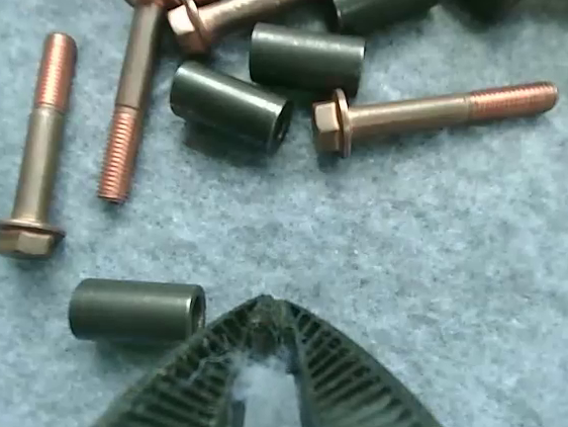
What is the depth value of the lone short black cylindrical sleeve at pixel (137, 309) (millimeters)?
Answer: around 126 millimeters
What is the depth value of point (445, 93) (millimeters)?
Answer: around 145 millimeters
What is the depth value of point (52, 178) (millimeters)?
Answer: around 146 millimeters
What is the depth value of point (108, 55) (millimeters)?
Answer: around 157 millimeters
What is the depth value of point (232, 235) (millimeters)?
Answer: around 143 millimeters
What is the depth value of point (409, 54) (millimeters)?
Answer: around 149 millimeters
